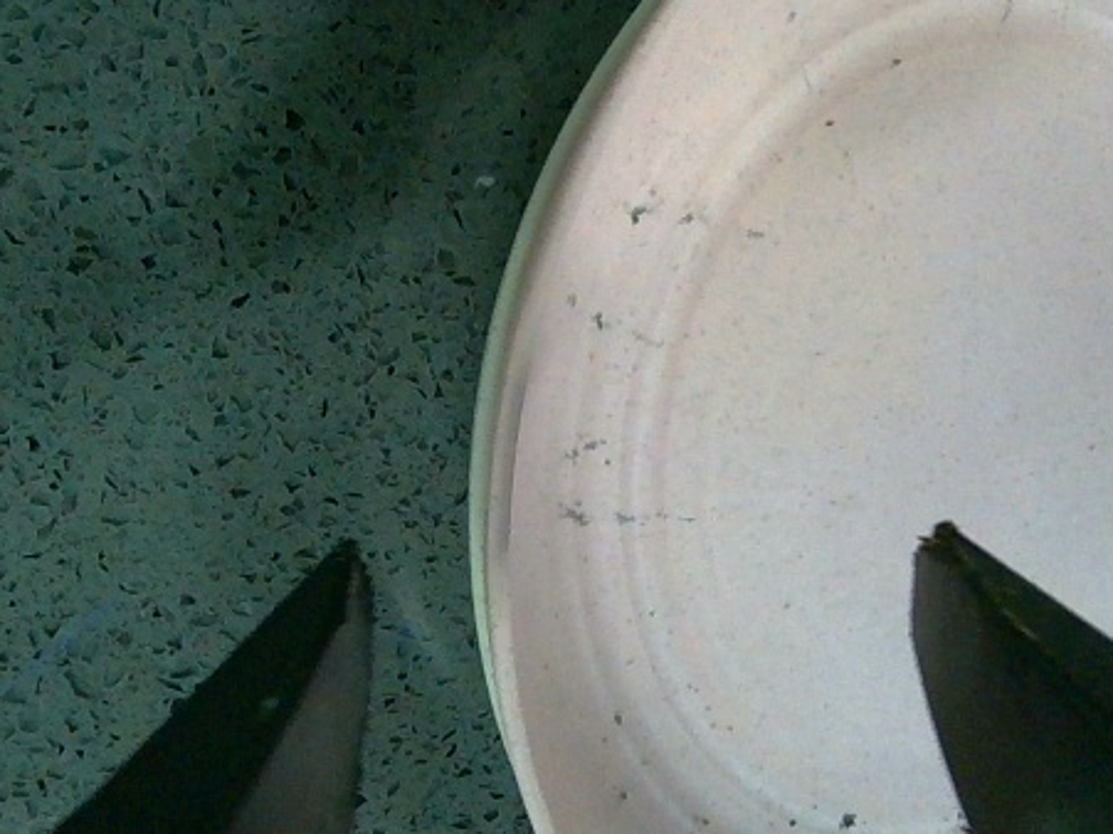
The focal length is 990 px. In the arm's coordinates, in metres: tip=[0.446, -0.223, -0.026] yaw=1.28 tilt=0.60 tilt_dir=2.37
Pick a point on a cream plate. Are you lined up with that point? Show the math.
Cream plate: at (929, 220)
Spot straight below the gripper: (518, 511)
Gap right in the image ≈ 0.080 m
Gap up in the image ≈ 0.048 m
Image right, in the arm's axes = (cos(yaw), sin(yaw)) = (cos(1.28), sin(1.28)) = (0.287, 0.958)
Image up, in the arm's axes = (-sin(yaw), cos(yaw)) = (-0.958, 0.287)
Move = gap right * image right + gap up * image up = 0.080 * (0.287, 0.958) + 0.048 * (-0.958, 0.287) = (-0.023, 0.090) m
Target = tip + move = (0.446, -0.223) + (-0.023, 0.090) = (0.423, -0.133) m
Length of the move = sqrt((-0.023)^2 + 0.090^2) = 0.093 m
Lined up (within 0.02 m)? 0.093 >= 0.02, so no
